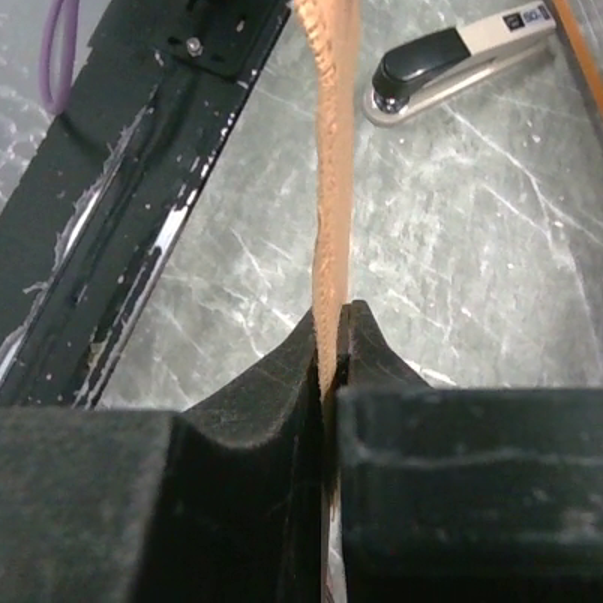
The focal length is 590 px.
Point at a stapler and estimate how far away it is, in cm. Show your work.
Pixel: (419, 74)
Endpoints: (363, 102), (548, 10)
Apparent size = √((548 - 363)² + (102 - 10)²) = 207 px
True size ≈ 15.1 cm
Distance = focal length · true size / apparent size = 590 · 15.1 / 207 = 43.0 cm
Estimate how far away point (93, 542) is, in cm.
2.9
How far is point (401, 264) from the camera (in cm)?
42.0
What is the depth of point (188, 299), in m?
0.407
